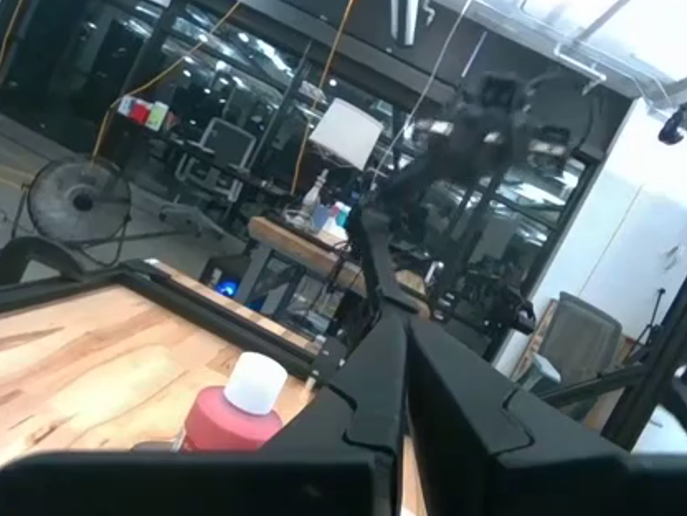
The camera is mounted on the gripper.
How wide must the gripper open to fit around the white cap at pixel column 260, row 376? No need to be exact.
Somewhere near 3 cm.
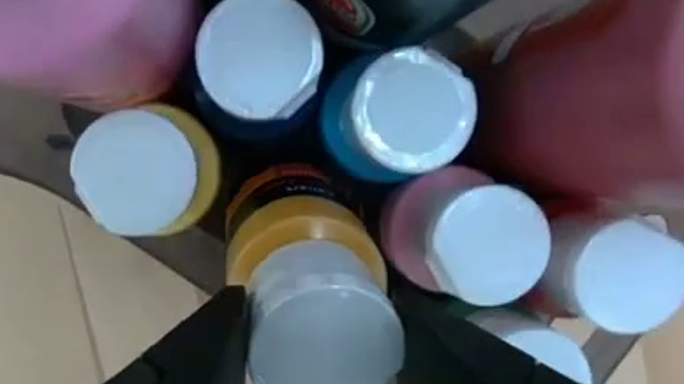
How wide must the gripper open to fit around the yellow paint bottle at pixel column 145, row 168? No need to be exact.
Somewhere near 3 cm.
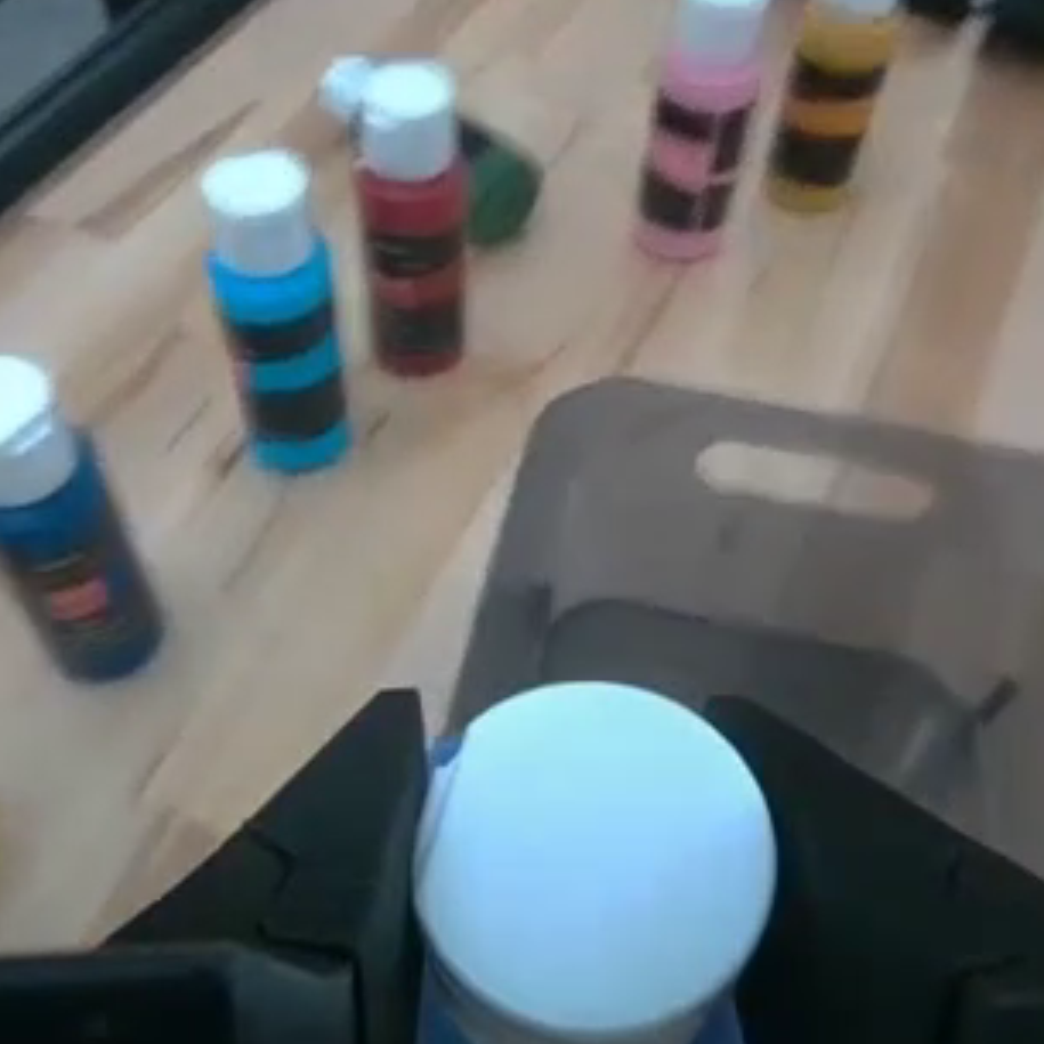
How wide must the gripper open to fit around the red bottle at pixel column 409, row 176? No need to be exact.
Somewhere near 3 cm.
